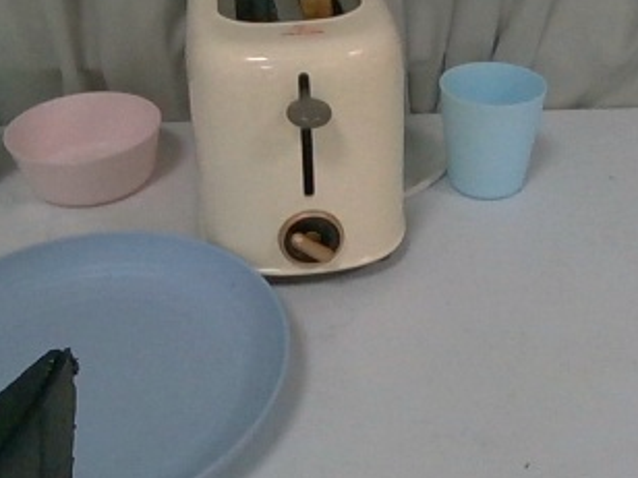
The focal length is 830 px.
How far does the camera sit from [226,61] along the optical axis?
45.8cm

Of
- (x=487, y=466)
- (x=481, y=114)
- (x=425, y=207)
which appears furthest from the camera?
(x=425, y=207)

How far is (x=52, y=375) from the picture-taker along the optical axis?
9.4cm

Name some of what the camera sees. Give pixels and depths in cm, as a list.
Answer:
- blue plate (156, 356): 47.9 cm

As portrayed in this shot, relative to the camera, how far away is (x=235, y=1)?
528mm

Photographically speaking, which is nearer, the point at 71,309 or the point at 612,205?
the point at 71,309

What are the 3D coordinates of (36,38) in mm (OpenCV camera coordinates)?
(-233, -166, 666)

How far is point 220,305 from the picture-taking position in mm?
509

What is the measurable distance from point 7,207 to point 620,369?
1.448 feet

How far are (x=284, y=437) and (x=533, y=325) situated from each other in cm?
16.9

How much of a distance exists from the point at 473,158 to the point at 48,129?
1.105 ft

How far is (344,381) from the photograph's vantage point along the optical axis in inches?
18.42

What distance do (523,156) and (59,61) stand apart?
0.38m

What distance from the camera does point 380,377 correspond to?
1.539 ft

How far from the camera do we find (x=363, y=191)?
1.642 ft

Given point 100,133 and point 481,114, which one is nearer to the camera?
point 481,114

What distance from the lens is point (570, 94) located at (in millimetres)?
718

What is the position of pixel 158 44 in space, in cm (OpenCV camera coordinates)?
(-13.0, -15.8, 65.7)
